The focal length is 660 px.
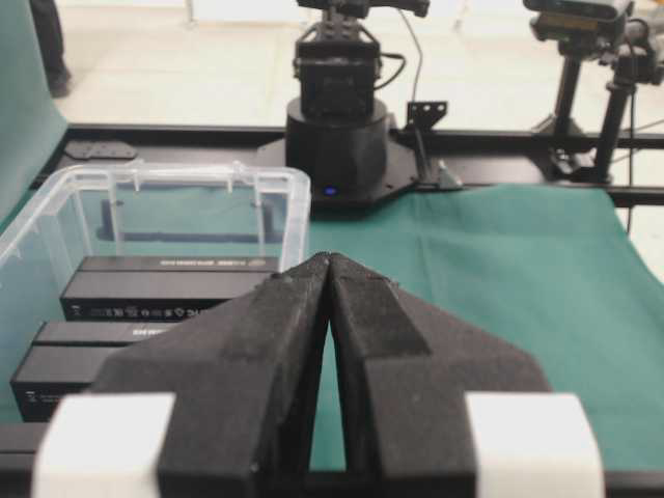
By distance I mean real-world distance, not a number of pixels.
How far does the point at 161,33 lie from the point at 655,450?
3.868 m

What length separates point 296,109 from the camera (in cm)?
77.6

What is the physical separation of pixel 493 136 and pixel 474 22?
3.495m

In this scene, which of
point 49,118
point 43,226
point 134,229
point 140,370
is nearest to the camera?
point 140,370

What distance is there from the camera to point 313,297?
5.27 inches

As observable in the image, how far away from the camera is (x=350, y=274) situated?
0.461 ft

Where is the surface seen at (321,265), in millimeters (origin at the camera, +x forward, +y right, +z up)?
(150, 0, -5)

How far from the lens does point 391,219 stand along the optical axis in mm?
743

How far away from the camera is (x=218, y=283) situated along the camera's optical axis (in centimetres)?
44.8

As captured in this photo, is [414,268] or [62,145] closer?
[414,268]

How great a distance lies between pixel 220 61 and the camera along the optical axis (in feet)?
11.305

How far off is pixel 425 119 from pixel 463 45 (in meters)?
3.005

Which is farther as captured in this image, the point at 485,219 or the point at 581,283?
the point at 485,219

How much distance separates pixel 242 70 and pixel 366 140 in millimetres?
2745

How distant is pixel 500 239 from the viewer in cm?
71.6

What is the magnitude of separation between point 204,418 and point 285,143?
73.1cm

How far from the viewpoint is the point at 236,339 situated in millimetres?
100

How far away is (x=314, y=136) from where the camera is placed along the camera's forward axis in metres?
0.744

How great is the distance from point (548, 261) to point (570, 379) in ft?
0.590

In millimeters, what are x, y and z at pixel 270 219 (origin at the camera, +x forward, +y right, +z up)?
(512, -40, 19)

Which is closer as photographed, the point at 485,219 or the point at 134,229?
the point at 134,229

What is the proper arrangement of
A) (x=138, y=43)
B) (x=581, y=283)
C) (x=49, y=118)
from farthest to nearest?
(x=138, y=43) > (x=49, y=118) > (x=581, y=283)

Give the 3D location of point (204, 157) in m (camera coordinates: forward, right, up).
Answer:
(0.874, -0.154, 0.115)
